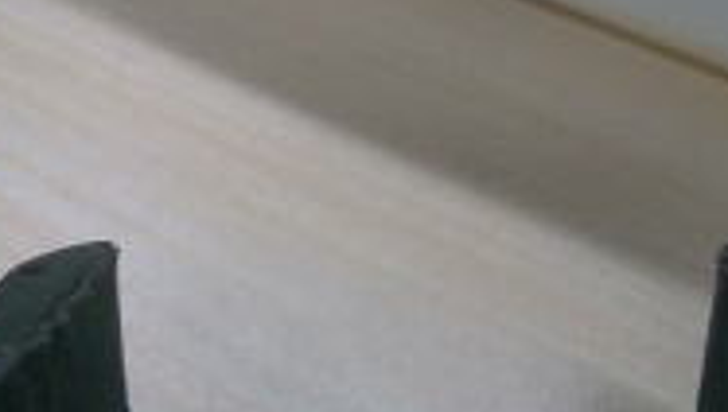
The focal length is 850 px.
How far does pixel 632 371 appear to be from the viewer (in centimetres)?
12.0

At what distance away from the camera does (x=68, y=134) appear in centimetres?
14.4

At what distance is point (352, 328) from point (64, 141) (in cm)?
6.0

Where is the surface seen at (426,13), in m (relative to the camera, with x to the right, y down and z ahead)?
(0.012, -0.036, 0.161)

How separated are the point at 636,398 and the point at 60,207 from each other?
0.303 feet

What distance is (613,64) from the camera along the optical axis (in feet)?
0.506

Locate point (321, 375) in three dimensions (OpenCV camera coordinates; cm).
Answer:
(-0.6, 2.4, 11.9)

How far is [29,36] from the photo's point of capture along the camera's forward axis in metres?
0.157

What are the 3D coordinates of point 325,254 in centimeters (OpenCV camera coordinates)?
(-0.6, 0.8, 13.0)

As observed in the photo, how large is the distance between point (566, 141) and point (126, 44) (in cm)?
8.1

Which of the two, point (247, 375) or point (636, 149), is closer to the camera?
point (247, 375)

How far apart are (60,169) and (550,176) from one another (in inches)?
3.19

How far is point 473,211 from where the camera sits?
0.136m

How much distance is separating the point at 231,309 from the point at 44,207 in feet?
0.120

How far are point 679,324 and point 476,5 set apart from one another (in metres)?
0.071

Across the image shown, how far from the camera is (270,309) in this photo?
125mm

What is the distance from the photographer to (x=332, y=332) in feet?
0.404

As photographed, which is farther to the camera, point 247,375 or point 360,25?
point 360,25

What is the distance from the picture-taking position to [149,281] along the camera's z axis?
0.127 meters

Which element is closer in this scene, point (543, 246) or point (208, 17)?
point (543, 246)

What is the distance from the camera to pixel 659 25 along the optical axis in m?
0.148
